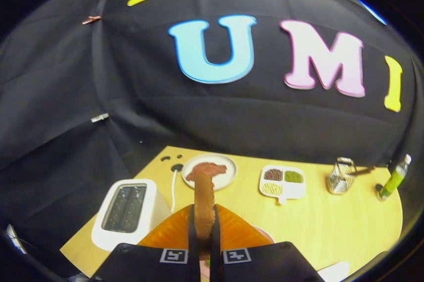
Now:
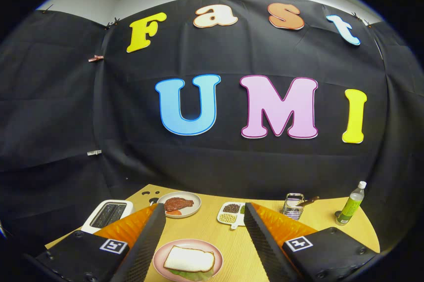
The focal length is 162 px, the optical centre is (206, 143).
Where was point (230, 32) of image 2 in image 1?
out of view
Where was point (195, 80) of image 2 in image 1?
[222, 21]
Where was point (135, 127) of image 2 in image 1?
[147, 81]
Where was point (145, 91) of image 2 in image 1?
[155, 38]
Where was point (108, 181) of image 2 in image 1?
[119, 149]
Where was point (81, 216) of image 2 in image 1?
[94, 194]
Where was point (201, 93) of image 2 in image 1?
[232, 34]
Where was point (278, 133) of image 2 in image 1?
[326, 85]
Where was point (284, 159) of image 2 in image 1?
[330, 117]
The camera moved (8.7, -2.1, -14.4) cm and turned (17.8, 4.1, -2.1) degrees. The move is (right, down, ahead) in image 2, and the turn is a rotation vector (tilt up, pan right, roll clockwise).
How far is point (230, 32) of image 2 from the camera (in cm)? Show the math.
Same point in image 1: out of view, so can't triangulate
Depth by eye ~ 57.3 cm
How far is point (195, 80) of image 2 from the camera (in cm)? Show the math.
Same point in image 1: (222, 21)
Lens distortion: too large to triangulate
Depth by eye ~ 67.6 cm
